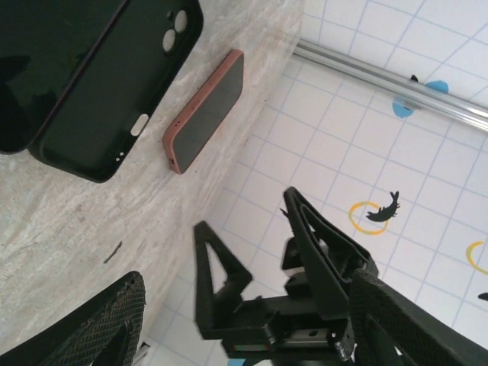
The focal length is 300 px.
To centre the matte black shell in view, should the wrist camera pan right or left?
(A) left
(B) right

(A) left

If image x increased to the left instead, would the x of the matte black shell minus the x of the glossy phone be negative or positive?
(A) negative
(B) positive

(B) positive

